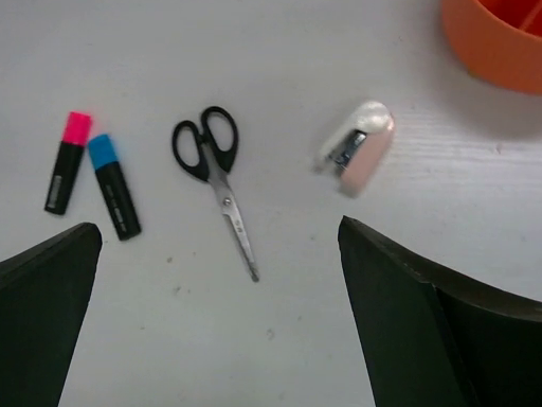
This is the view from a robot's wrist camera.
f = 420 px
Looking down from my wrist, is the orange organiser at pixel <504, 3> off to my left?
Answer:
no
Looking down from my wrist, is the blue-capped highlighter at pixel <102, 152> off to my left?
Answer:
yes
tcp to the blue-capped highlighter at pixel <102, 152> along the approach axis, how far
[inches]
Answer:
~7.7 inches
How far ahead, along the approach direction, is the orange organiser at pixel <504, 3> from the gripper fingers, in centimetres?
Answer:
~18.9 centimetres
